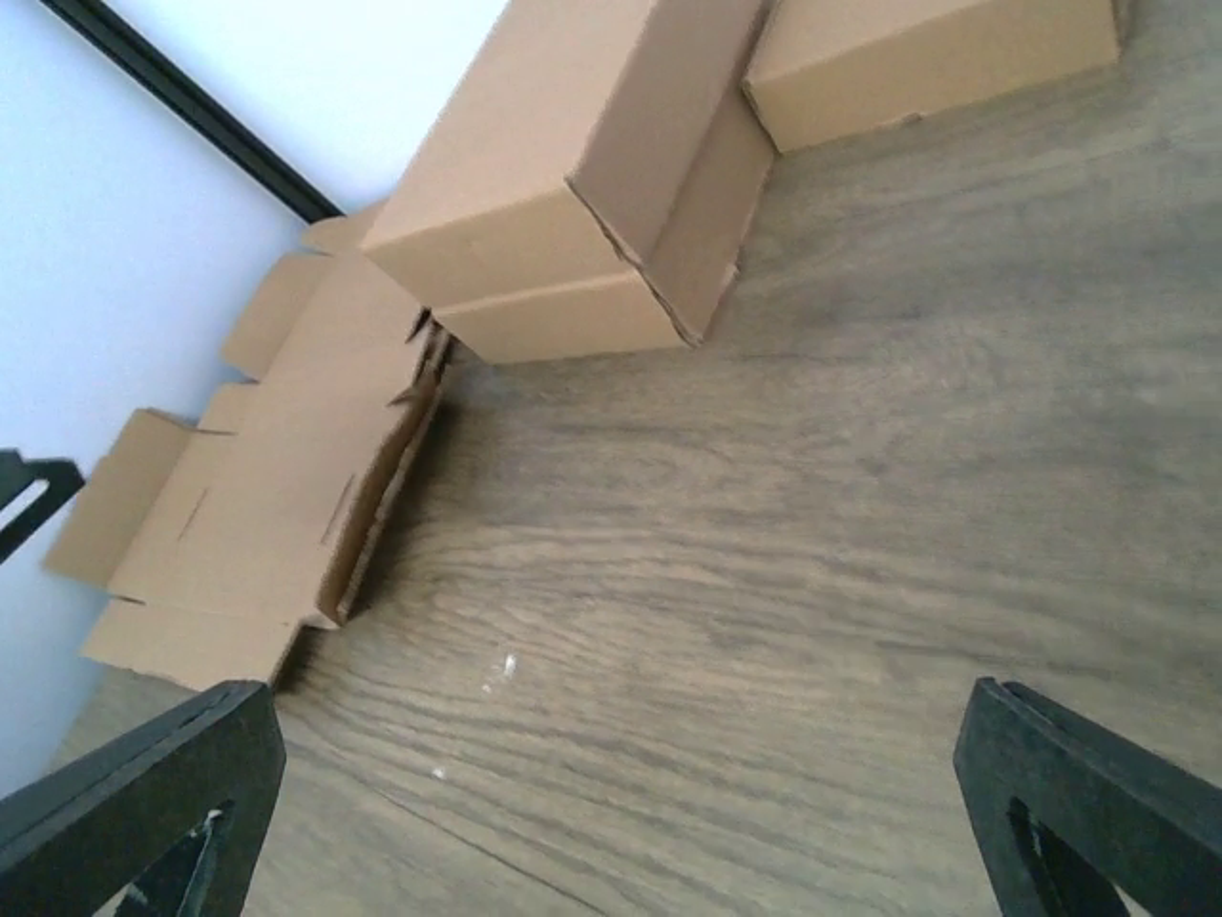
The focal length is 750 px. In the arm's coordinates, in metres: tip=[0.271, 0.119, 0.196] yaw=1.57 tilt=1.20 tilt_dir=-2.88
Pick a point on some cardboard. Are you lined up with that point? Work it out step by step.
Cardboard: pixel (554, 163)
Spot straight below the gripper: below the picture
Gap right in the picture ≈ -0.077 m
Gap up in the picture ≈ 0.303 m
Picture right, in the arm's axes = (cos(yaw), sin(yaw)) = (cos(1.57), sin(1.57)) = (0.001, 1.000)
Picture up, in the arm's axes = (-sin(yaw), cos(yaw)) = (-1.000, 0.001)
Move = gap right · picture right + gap up · picture up = -0.077 · (0.001, 1.000) + 0.303 · (-1.000, 0.001) = (-0.303, -0.077) m
Target = tip + move = (0.271, 0.119) + (-0.303, -0.077) = (-0.032, 0.042) m
Length of the move = √((-0.303)² + (-0.077)²) = 0.313 m
Lined up (within 0.02 m)? 0.313 ≥ 0.02, so no
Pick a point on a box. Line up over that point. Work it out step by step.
Box: pixel (842, 67)
Spot straight below the gripper: below the picture
Gap right in the picture ≈ 0.055 m
Gap up in the picture ≈ 0.387 m
Picture right, in the arm's axes = (cos(yaw), sin(yaw)) = (cos(1.57), sin(1.57)) = (0.001, 1.000)
Picture up, in the arm's axes = (-sin(yaw), cos(yaw)) = (-1.000, 0.001)
Move = gap right · picture right + gap up · picture up = 0.055 · (0.001, 1.000) + 0.387 · (-1.000, 0.001) = (-0.387, 0.055) m
Target = tip + move = (0.271, 0.119) + (-0.387, 0.055) = (-0.116, 0.174) m
Length of the move = √((-0.387)² + 0.055²) = 0.391 m
Already lined up (within 0.02 m)? 0.391 ≥ 0.02, so no
